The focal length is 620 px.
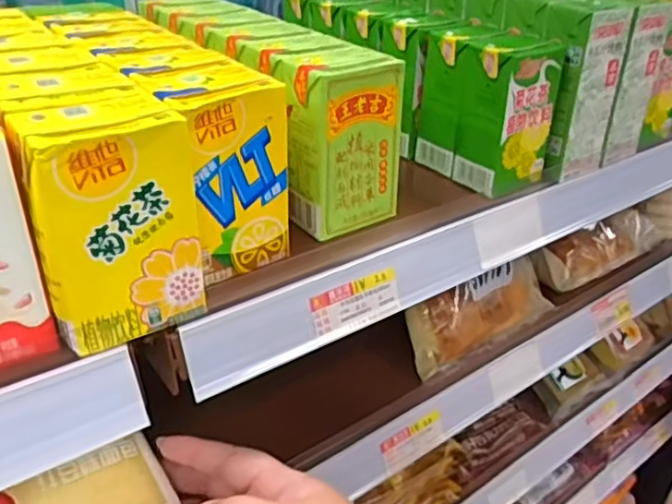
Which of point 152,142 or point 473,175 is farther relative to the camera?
point 473,175

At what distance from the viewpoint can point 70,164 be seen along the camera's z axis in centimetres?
26.1

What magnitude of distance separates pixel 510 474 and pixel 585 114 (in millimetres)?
424

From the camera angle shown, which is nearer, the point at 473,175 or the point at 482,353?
the point at 473,175

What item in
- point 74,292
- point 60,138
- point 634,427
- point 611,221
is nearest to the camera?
point 60,138

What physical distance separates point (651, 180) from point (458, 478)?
40.2 centimetres

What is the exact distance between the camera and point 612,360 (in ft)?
2.71

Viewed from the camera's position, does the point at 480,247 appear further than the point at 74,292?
Yes

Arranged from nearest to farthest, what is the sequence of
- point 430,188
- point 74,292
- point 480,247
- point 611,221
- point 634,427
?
point 74,292 → point 480,247 → point 430,188 → point 611,221 → point 634,427

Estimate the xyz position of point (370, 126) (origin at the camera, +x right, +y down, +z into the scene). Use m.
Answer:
(0.022, -0.079, 0.390)

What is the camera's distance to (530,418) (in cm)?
70.6

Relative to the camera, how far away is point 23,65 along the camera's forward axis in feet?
1.09

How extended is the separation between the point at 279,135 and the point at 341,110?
4.9cm

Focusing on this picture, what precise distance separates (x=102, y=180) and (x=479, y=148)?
0.922ft

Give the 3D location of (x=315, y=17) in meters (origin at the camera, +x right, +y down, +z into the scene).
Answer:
(-0.018, -0.210, 0.559)

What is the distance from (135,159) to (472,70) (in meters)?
0.27

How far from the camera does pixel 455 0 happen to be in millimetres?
520

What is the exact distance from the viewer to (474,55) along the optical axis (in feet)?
1.44

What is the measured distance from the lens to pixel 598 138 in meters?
0.50

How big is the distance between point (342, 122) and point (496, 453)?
47.9cm

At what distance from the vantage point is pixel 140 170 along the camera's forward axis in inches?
11.06

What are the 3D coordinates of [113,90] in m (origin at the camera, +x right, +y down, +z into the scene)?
(-0.105, -0.077, 0.302)

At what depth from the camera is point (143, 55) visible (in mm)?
363
